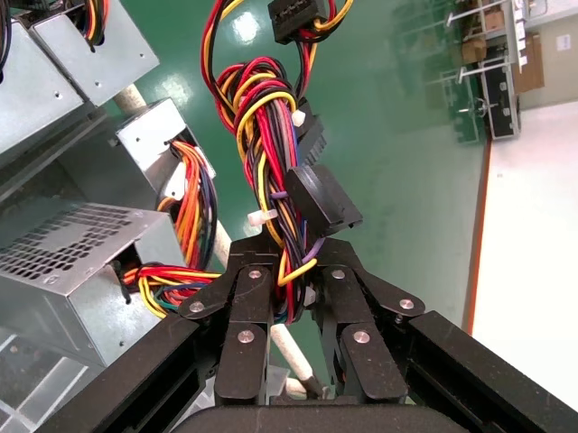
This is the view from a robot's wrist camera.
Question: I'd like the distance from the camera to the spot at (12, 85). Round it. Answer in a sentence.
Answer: I'd estimate 9 inches.

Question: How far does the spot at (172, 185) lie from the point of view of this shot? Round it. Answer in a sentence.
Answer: The depth is 13 inches.

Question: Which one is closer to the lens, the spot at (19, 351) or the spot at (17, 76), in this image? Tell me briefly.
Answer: Closer: the spot at (17, 76)

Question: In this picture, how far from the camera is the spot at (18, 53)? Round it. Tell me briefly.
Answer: Roughly 9 inches from the viewpoint.

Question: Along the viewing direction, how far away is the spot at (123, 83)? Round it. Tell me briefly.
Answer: 12 inches or so.

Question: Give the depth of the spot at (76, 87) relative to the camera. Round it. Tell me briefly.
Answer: 11 inches from the camera.

